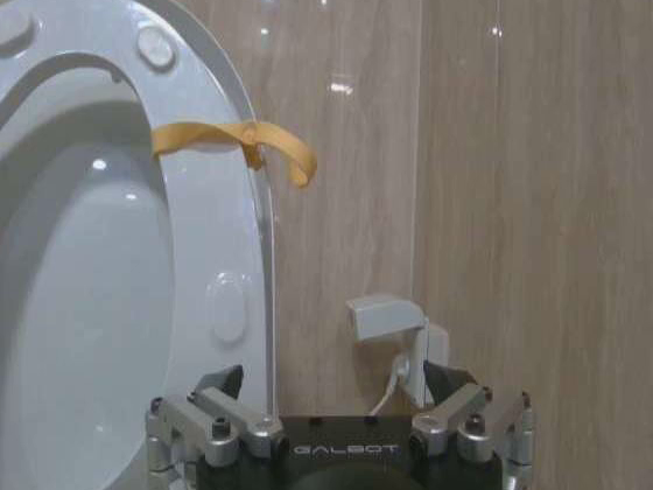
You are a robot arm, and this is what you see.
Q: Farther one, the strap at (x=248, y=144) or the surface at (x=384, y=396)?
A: surface at (x=384, y=396)
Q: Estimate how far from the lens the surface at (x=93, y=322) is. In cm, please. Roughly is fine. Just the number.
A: 38
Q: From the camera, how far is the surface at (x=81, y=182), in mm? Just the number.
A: 390
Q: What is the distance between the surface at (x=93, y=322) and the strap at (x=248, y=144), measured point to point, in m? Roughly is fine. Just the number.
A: 0.21
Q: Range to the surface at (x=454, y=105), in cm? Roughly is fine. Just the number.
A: 70
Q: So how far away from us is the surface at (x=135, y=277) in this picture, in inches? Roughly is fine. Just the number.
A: 15
